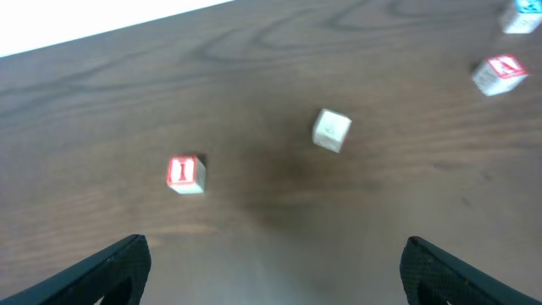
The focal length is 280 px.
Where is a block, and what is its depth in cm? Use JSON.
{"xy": [500, 73], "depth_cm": 30.2}
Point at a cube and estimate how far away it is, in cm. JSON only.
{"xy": [187, 168], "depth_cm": 28.6}
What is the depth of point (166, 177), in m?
0.32
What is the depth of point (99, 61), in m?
0.41
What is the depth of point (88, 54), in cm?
42.0
